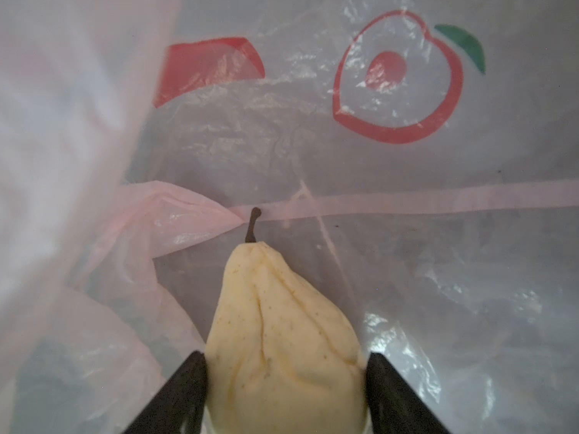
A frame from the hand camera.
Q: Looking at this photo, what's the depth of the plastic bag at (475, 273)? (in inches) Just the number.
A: 4.6
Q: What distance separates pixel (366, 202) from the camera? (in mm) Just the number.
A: 123
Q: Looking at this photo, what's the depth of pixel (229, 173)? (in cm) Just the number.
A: 13.6
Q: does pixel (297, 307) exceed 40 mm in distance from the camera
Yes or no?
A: Yes.
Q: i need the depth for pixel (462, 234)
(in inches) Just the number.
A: 4.6
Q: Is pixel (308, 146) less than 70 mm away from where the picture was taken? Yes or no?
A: No.
